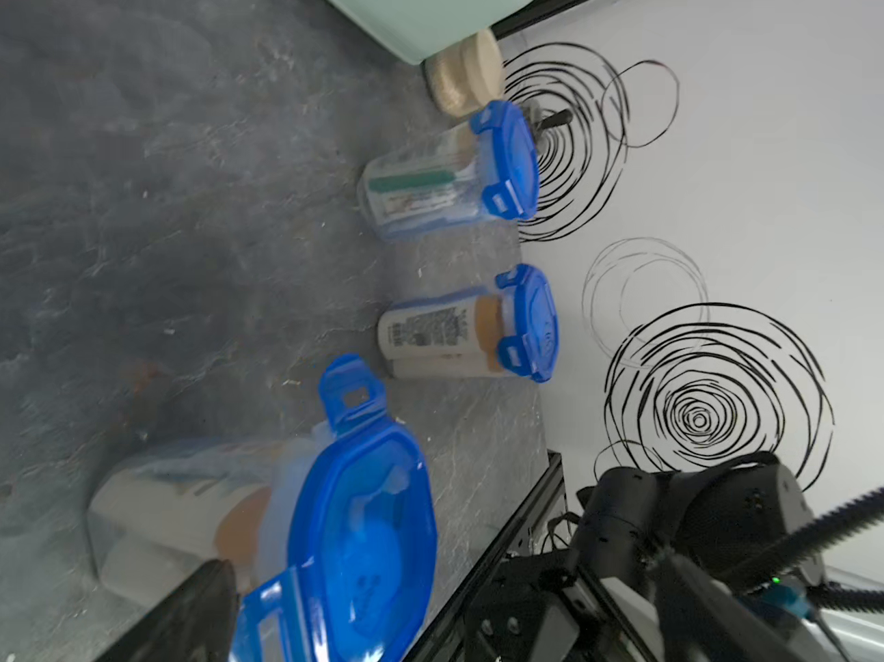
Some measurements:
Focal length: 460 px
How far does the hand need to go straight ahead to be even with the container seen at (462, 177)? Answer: Around 30.3 centimetres
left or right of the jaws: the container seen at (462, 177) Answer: Right
